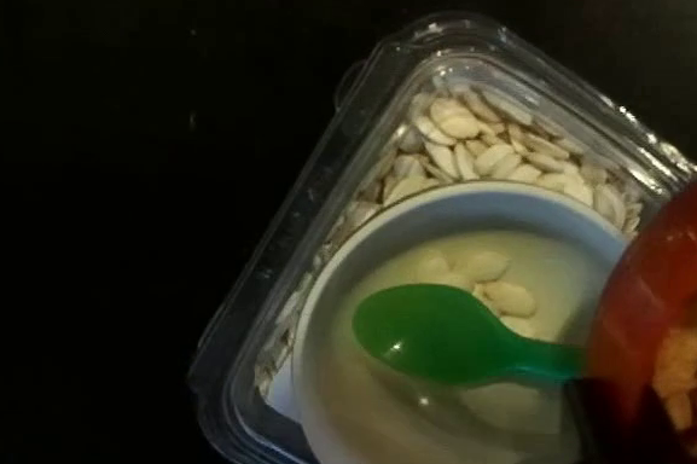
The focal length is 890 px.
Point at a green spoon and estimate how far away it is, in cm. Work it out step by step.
Location: (424, 325)
Opposite edges: (457, 384), (478, 299)
Size in the image = sqrt((478 - 457)^2 + (384 - 299)^2) = 88 px
Physical size ≈ 3.0 cm
Depth = focal length * physical size / size in the image = 890 * 3.0 / 88 = 30.3 cm
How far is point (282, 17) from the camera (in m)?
0.35
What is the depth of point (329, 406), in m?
0.29
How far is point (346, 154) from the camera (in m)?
0.32
